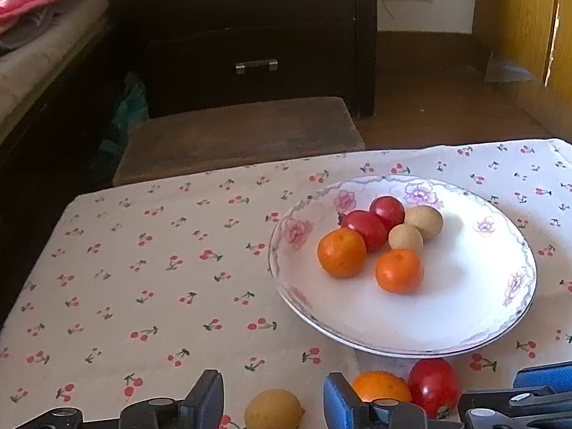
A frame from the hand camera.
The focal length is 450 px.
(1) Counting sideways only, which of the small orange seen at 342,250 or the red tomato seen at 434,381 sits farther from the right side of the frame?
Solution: The small orange.
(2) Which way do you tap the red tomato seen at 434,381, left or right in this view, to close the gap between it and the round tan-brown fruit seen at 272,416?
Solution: Left.
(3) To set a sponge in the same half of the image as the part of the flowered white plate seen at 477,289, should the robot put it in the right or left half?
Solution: Right.
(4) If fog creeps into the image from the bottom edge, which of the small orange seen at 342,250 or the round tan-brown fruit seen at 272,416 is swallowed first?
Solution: The round tan-brown fruit.
